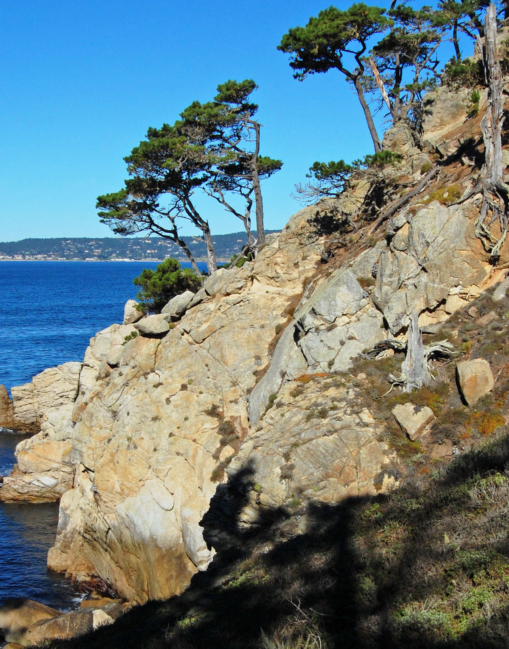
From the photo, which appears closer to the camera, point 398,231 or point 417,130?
point 398,231

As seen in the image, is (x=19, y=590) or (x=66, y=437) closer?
(x=19, y=590)

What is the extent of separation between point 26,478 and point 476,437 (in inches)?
1033

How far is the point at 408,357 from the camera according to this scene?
672 inches

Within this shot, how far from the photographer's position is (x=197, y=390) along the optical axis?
2284 cm

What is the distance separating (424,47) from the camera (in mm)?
28455

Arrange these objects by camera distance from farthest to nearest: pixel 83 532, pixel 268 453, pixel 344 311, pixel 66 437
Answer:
pixel 66 437, pixel 83 532, pixel 344 311, pixel 268 453

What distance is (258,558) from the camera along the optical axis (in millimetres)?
12513

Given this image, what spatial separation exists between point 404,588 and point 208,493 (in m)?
12.4

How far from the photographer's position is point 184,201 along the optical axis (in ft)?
107

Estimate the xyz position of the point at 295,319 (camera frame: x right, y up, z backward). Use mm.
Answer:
(1585, 194, -21566)

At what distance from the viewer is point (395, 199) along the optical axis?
23.9 meters

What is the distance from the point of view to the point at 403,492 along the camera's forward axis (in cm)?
1213

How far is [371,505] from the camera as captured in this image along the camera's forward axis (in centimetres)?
1240

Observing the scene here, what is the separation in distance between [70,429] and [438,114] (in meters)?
26.0

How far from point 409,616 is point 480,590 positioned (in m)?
1.06

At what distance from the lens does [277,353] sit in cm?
2124

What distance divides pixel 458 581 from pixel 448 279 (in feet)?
40.9

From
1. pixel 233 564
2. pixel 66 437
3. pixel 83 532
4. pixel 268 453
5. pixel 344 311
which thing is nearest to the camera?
pixel 233 564

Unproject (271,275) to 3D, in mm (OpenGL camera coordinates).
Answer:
(771, 2236, -25448)

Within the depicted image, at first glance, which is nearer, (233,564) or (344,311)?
(233,564)

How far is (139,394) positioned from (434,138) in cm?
1756

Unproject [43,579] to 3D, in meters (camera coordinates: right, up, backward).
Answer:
(-9.31, -11.25, -23.84)
